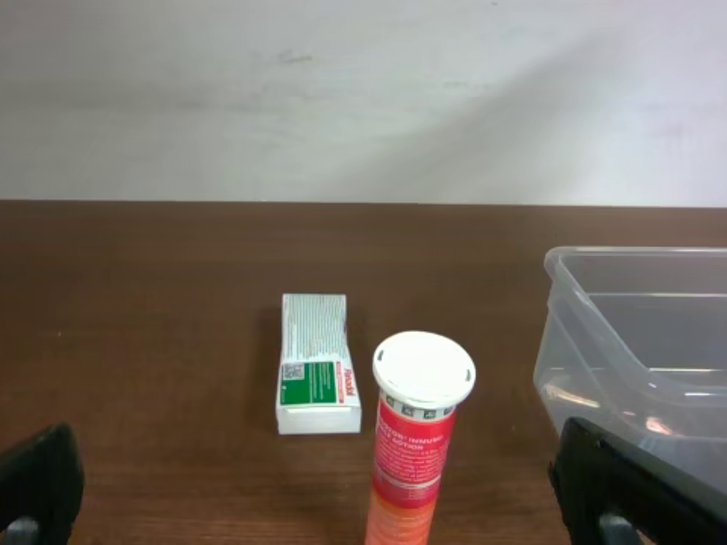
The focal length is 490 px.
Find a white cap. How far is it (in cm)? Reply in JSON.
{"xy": [423, 365], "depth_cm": 16.3}
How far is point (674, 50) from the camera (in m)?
0.533
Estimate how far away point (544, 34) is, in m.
0.526
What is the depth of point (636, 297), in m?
0.322
